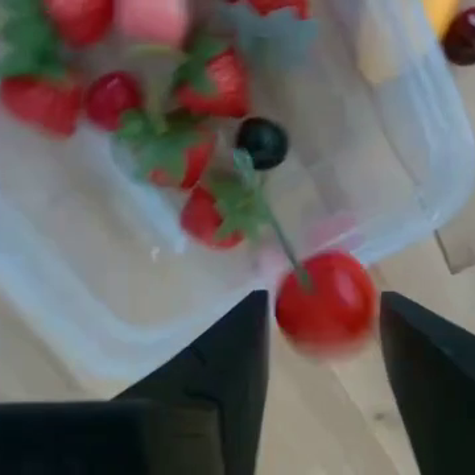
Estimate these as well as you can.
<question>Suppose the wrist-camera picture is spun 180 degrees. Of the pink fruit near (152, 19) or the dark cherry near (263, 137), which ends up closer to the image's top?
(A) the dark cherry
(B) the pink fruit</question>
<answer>(A)</answer>
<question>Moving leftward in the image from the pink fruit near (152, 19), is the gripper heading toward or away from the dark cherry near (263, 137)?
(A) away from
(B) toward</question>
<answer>(A)</answer>
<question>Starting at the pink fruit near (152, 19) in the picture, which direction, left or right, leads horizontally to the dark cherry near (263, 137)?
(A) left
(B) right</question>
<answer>(B)</answer>
